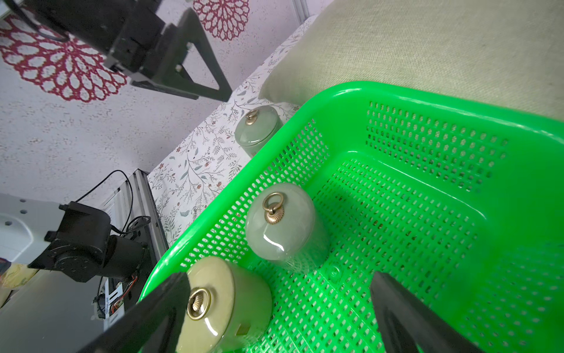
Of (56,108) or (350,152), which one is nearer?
(350,152)

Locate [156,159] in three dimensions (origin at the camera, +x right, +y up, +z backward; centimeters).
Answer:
(-39.3, 4.0, -63.0)

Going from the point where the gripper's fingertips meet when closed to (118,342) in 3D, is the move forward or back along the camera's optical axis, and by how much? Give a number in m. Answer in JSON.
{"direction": "back", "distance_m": 0.039}

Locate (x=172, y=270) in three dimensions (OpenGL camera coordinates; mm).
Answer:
(-127, -108, -234)

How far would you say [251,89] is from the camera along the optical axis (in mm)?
564

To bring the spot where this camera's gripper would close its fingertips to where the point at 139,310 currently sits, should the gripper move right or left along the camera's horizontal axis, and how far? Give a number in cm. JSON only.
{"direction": "left", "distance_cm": 4.9}

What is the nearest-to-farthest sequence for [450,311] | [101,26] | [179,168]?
[101,26], [450,311], [179,168]

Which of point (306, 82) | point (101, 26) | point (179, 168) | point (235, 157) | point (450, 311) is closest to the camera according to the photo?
point (101, 26)

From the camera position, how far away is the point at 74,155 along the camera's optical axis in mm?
514

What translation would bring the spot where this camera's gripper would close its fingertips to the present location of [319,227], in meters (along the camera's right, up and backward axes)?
(0.042, -0.004, -0.117)

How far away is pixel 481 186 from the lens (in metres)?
0.201

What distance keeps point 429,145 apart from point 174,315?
0.871ft

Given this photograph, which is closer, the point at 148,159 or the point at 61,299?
the point at 61,299

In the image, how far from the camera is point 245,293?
0.206 meters

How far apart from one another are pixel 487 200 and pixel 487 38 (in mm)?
147

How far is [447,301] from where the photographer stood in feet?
0.621

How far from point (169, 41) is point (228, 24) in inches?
20.86

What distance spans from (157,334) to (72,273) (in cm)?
34.8

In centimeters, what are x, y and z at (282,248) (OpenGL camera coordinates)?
(0.3, -6.8, -19.0)

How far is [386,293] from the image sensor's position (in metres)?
0.084

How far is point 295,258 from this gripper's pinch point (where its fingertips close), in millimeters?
108

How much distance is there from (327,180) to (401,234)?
12.0cm

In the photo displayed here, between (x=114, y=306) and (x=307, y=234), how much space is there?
40.8cm

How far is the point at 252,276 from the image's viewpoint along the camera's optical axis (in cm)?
24.0

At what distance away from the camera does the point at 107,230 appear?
0.320 meters

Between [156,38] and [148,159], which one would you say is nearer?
[156,38]

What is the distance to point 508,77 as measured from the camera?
0.170 metres
